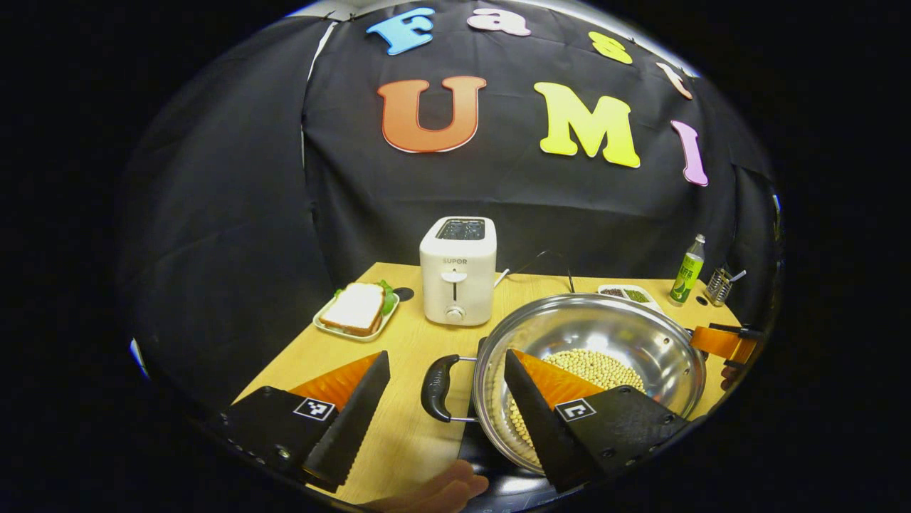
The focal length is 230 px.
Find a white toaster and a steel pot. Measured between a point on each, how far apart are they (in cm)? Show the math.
White toaster: at (460, 239), depth ≈ 35.4 cm
Steel pot: at (602, 323), depth ≈ 24.6 cm
Offset in the image plane ≈ 23.0 cm
Depth offset = 35.4 - 24.6 = 10.8 cm
Straight-line distance = sqrt(offset in the image plane^2 + depth offset^2) = sqrt(23.0^2 + 10.8^2) = 25.4 cm
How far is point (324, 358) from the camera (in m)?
0.27
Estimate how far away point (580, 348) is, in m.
0.25
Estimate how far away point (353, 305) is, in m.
0.35
